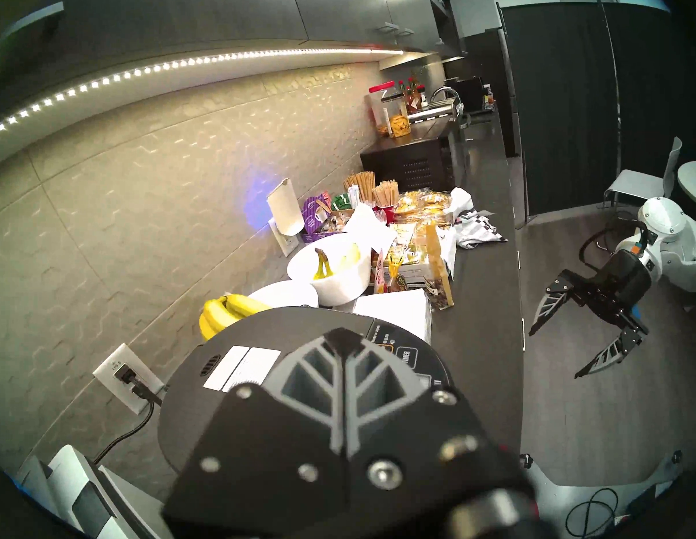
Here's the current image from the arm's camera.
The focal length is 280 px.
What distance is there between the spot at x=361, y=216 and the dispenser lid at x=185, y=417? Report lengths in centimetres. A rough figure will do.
I get 71 cm.
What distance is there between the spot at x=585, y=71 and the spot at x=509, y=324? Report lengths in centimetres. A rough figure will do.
I get 243 cm.
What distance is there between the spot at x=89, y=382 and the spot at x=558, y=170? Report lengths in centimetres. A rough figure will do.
I get 296 cm.
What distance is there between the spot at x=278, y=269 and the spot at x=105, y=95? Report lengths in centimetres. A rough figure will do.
I get 56 cm.
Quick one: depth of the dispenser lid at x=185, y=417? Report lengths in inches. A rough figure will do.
Roughly 9 in from the viewpoint.
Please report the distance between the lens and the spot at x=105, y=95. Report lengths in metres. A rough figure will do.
0.29 m.
